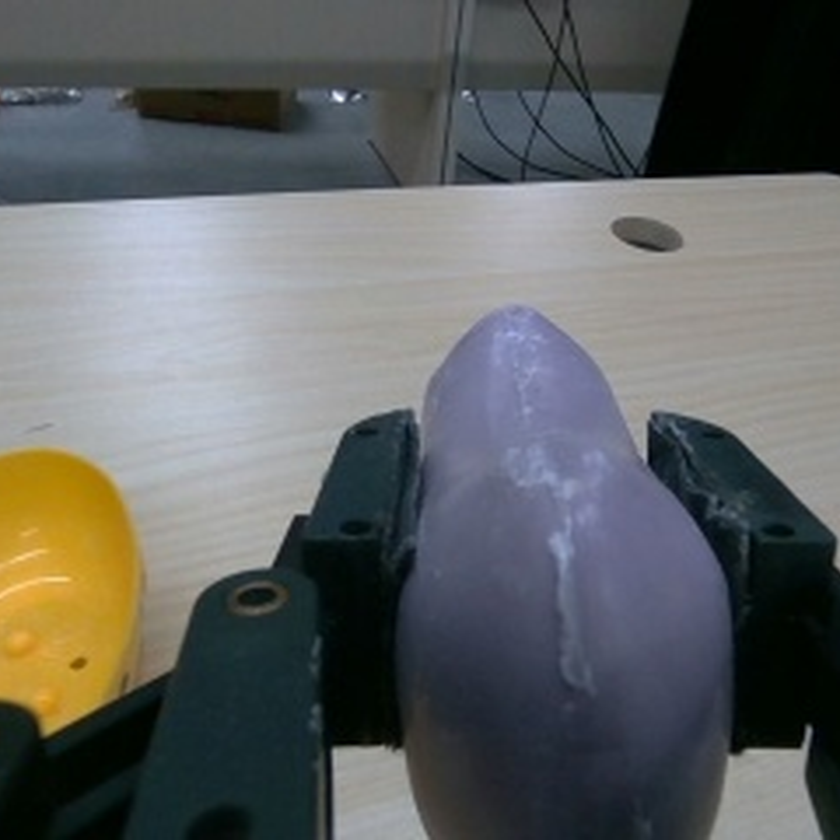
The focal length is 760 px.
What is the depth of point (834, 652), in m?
0.07
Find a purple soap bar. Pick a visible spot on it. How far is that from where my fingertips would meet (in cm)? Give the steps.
Where the fingertips would meet: at (541, 463), depth: about 11.2 cm
Purple soap bar: at (561, 638), depth: about 6.3 cm
Forward = object depth - fingertip depth = 6.3 - 11.2 = -4.9 cm
Right of the fingertips: about -0.3 cm
Down from the fingertips: about 1.2 cm
Total distance = sqrt(forward^2 + right^2 + down^2) = sqrt((-4.9)^2 + (-0.3)^2 + 1.2^2) = 5.1 cm
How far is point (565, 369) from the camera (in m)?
0.10
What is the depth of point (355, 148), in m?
2.44
